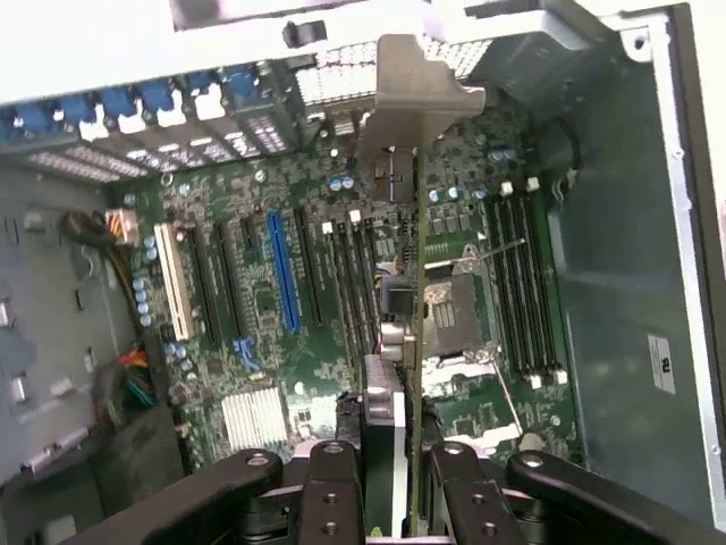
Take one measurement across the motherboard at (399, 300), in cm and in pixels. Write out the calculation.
Physical size ≈ 30.4 cm
Opposite edges: (161, 335), (553, 278)
Size in the image = √((553 − 161)² + (335 − 278)²) = 396 px
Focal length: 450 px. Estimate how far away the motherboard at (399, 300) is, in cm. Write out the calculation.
Depth = focal length × physical size / size in the image = 450 × 30.4 / 396 = 34.5 cm
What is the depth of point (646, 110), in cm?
20.6
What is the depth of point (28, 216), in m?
0.251
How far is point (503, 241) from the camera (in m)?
0.344
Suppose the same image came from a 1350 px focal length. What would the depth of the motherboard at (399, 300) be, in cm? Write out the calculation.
Depth = focal length × physical size / size in the image = 1350 × 30.4 / 396 = 103.6 cm
